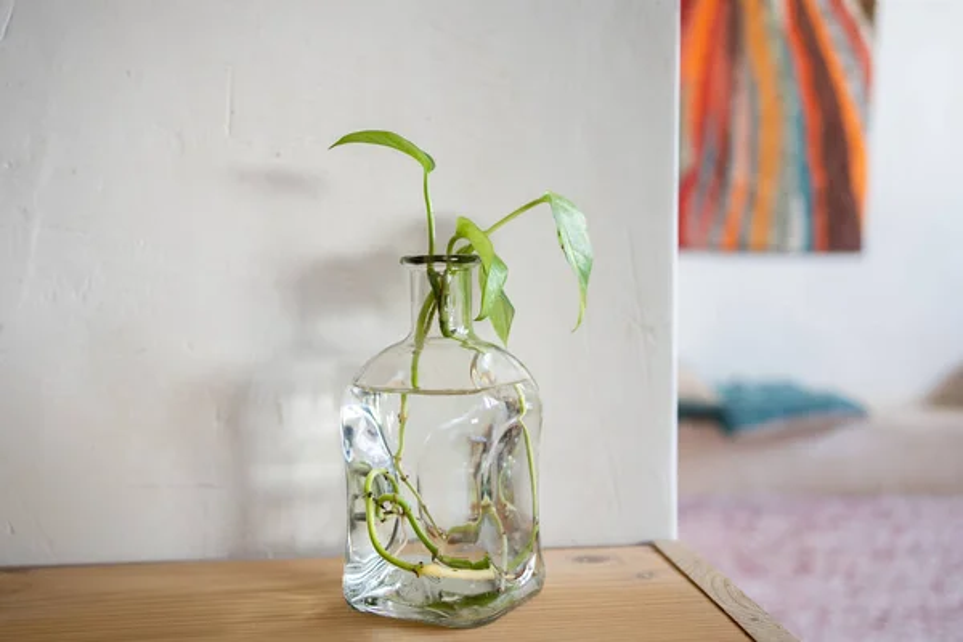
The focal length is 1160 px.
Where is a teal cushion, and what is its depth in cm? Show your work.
Location: (777, 403)
Edge pixels: (721, 405), (861, 405)
Span in pixels = 861 - 721 = 140 px
True span ≈ 40.0 cm
Depth = focal length × true span / span in pixels = 1160 × 40.0 / 140 = 331.4 cm
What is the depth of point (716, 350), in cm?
360.8
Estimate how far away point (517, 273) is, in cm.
155.4
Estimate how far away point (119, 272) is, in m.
1.507
